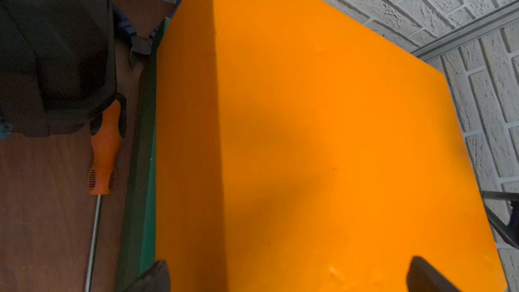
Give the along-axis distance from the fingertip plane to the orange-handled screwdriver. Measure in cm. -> 16.2cm.
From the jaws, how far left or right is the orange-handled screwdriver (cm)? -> Left: 18.6cm.
